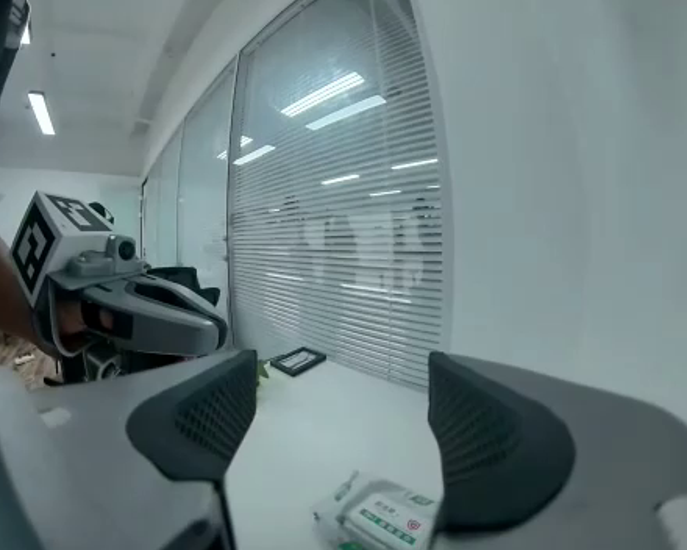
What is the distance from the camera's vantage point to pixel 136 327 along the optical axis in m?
0.13

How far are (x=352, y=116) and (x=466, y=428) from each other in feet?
2.78

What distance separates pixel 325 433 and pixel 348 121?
89.9 centimetres

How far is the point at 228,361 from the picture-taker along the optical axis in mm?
81

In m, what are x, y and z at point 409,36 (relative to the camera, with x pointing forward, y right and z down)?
(0.505, 0.216, -0.737)

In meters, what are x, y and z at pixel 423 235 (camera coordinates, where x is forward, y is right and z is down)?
(0.609, 0.216, -0.103)

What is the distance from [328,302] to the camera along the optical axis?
853 millimetres

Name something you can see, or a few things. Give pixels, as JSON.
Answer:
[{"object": "pack", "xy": [384, 521]}]

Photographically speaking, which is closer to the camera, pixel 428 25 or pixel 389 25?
pixel 428 25

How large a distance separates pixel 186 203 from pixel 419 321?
2.09m

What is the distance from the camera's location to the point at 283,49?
85.7 centimetres

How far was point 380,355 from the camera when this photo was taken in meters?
0.74

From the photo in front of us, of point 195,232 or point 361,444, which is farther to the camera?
point 195,232

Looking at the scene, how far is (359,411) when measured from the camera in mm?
572

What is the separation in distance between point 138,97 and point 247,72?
3.75 meters

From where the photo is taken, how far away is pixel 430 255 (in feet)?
1.99

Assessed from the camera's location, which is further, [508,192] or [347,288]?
[347,288]

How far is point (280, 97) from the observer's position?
899mm
